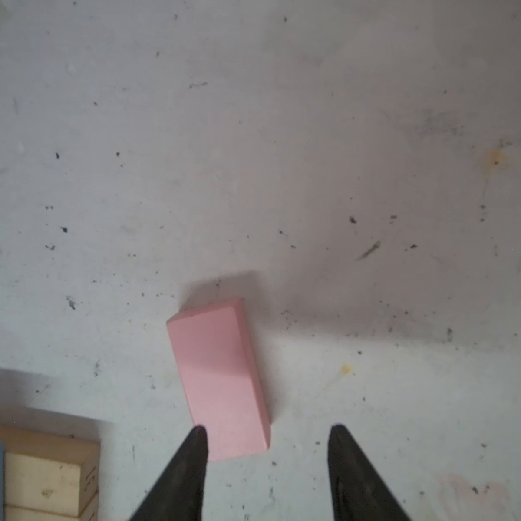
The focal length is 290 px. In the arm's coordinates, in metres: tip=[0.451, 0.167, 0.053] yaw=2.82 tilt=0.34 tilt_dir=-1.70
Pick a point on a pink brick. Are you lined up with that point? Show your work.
Pink brick: pixel (220, 379)
Going straight down, the gripper lands at: (270, 381)
Gap right in the picture ≈ -0.020 m
Gap up in the picture ≈ 0.008 m
Picture right, in the arm's axes = (cos(yaw), sin(yaw)) = (cos(2.82), sin(2.82)) = (-0.949, 0.316)
Picture up, in the arm's axes = (-sin(yaw), cos(yaw)) = (-0.316, -0.949)
Move = gap right × picture right + gap up × picture up = -0.020 × (-0.949, 0.316) + 0.008 × (-0.316, -0.949) = (0.016, -0.014) m
New position = tip + move = (0.451, 0.167) + (0.016, -0.014) = (0.467, 0.153) m
Distance to move = √(0.016² + (-0.014)²) = 0.021 m
Lined up (within 0.02 m)? 0.021 ≥ 0.02, so no
